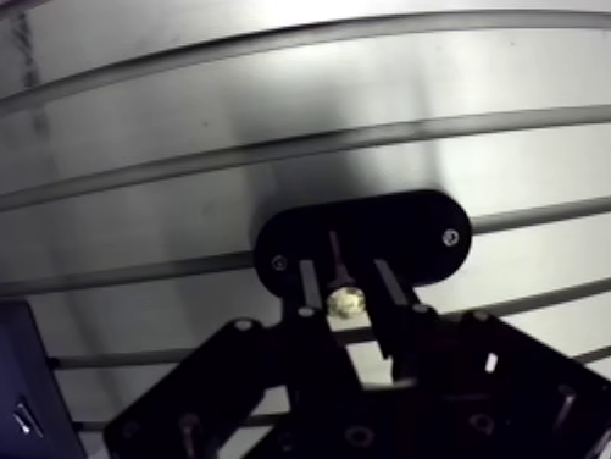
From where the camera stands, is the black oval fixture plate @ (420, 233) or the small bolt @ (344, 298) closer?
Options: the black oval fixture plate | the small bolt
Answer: the small bolt
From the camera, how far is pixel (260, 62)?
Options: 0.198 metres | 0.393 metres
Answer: 0.198 metres
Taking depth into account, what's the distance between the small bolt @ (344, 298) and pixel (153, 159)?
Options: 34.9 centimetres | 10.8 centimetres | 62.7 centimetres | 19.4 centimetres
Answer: 10.8 centimetres
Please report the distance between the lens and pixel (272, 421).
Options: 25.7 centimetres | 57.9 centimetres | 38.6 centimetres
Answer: 25.7 centimetres
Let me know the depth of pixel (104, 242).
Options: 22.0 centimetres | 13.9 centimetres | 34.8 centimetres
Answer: 22.0 centimetres
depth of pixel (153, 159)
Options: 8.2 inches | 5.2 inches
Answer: 8.2 inches
